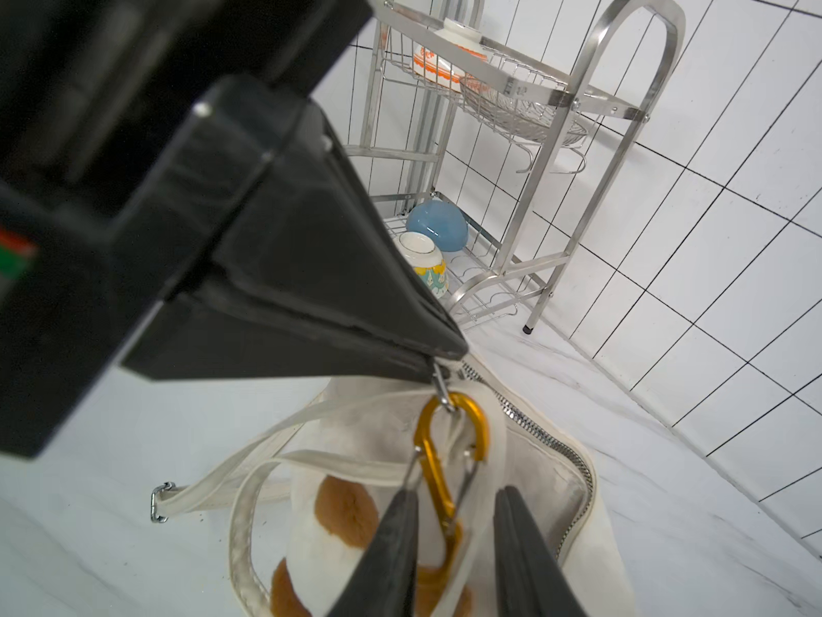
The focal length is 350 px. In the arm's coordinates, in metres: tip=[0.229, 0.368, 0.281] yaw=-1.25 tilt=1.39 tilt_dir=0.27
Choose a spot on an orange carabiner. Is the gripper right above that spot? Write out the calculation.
Orange carabiner: pixel (427, 577)
Where the gripper would land: (458, 508)
Offset right in the picture ≈ -0.005 m
Offset up in the picture ≈ -0.012 m
Picture right, in the arm's axes = (cos(yaw), sin(yaw)) = (cos(-1.25), sin(-1.25)) = (0.315, -0.949)
Picture up, in the arm's axes = (-sin(yaw), cos(yaw)) = (0.949, 0.315)
Move = offset right × picture right + offset up × picture up = -0.005 × (0.315, -0.949) + (-0.012) × (0.949, 0.315) = (-0.013, 0.001) m
New position = tip + move = (0.229, 0.368) + (-0.013, 0.001) = (0.216, 0.369) m
Length of the move = √((-0.013)² + 0.001²) = 0.013 m
Lined up (within 0.02 m)? 0.013 < 0.02, so yes
